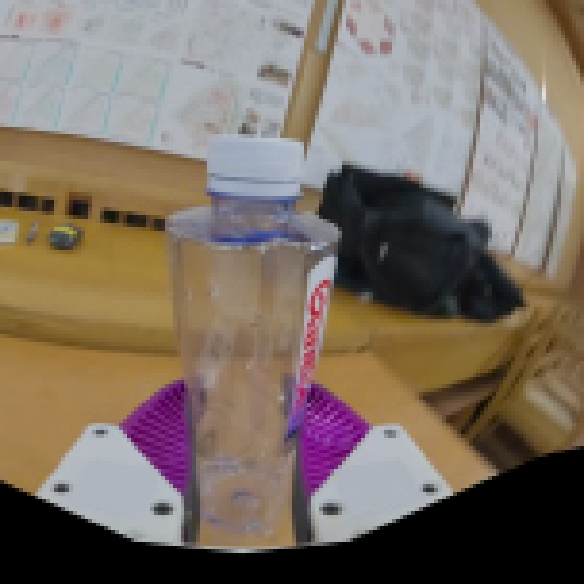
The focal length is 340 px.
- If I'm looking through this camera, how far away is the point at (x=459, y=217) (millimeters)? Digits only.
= 710
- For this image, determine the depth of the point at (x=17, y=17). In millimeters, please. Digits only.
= 370
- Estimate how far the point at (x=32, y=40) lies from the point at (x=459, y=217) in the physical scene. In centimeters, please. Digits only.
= 112.1
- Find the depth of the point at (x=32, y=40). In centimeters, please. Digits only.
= 43.2
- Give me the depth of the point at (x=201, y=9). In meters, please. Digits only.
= 0.594
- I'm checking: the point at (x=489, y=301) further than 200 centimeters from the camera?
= No.
